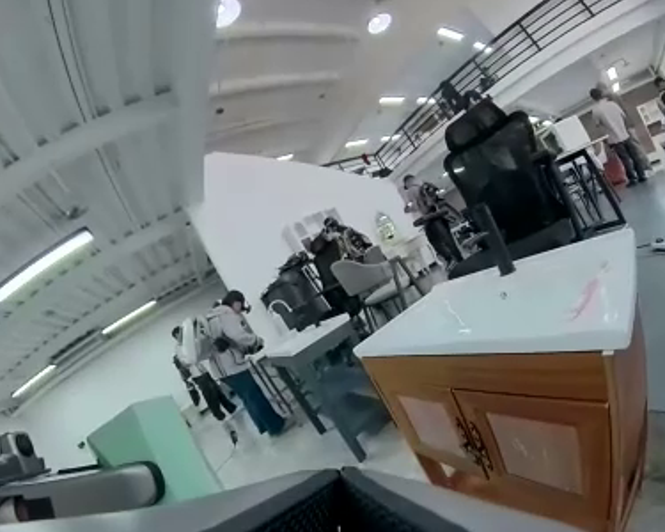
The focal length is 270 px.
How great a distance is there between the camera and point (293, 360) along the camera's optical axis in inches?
50.97

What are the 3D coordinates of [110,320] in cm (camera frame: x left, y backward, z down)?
(383.9, -387.6, 71.9)

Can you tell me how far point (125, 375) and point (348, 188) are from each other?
512.9 cm

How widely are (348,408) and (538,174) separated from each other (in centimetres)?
163.9

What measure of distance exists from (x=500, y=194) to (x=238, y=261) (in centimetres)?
282.6

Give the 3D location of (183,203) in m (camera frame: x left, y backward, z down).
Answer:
(1.708, -2.996, -0.788)

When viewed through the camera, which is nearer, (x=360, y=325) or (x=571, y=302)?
(x=571, y=302)

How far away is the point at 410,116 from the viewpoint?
6288mm

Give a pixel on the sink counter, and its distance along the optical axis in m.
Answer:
(538, 297), 0.383 m

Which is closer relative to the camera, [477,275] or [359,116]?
[477,275]

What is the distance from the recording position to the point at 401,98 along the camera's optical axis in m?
6.246

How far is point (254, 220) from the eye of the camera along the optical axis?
143.42 inches

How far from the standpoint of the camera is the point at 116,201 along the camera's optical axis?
2.380 meters

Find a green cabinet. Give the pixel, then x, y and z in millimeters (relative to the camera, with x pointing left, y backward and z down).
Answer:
(153, 445), at (102, -111, 93)

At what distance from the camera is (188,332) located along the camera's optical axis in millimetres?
2078

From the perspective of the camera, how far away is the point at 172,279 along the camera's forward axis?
14.701 ft

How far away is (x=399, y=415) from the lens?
63.6 centimetres

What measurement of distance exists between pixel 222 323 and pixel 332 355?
0.969 metres

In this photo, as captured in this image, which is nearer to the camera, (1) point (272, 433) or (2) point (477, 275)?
(2) point (477, 275)
